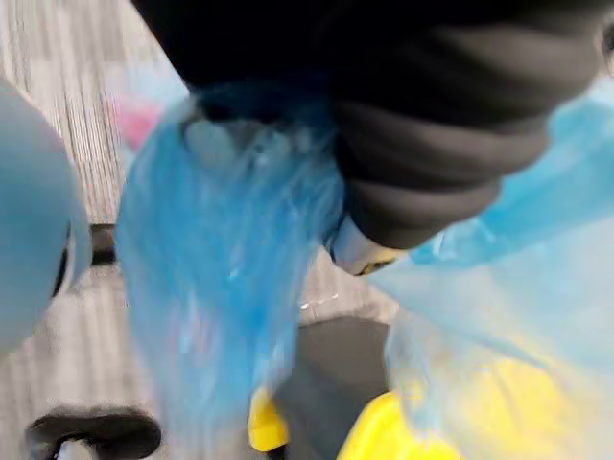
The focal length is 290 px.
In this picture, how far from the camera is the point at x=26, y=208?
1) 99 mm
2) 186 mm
1
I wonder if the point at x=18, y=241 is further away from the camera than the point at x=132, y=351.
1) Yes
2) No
2
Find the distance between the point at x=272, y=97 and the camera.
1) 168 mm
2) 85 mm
2
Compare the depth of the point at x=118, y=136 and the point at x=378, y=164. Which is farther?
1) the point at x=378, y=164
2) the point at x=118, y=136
2
